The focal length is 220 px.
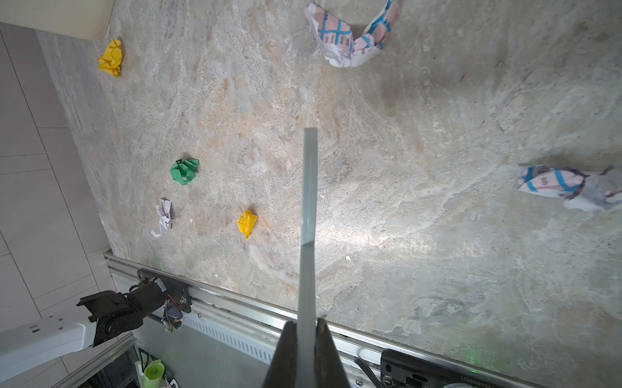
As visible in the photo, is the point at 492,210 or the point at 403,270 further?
the point at 403,270

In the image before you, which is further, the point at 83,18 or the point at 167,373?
the point at 167,373

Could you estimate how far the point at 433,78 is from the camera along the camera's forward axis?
7.42 inches

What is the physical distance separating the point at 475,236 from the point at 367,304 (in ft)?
0.465

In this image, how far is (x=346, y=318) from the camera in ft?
0.994

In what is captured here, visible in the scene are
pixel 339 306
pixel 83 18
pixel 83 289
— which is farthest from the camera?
pixel 83 289

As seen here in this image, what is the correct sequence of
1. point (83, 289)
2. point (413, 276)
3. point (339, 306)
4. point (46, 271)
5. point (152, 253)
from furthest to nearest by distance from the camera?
point (83, 289) > point (46, 271) > point (152, 253) > point (339, 306) > point (413, 276)

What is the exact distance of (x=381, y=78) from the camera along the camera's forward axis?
0.207m

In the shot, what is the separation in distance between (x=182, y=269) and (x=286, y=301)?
271 millimetres

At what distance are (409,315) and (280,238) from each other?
7.38 inches

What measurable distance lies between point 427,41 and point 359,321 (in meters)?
0.297

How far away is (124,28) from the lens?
35.9cm

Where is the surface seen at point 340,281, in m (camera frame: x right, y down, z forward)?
(0.054, 0.089, 0.291)

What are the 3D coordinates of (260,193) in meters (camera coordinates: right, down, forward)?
(-0.058, -0.021, 0.317)

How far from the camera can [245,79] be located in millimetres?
277

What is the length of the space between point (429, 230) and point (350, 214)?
8.2 centimetres

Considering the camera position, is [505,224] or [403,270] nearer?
[505,224]

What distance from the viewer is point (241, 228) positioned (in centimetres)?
32.4

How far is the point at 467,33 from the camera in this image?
6.75 inches

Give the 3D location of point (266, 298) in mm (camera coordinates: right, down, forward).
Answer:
(-56, 142, 373)

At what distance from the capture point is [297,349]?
0.073m

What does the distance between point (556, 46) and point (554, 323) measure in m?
0.210

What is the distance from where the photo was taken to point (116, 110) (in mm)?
436
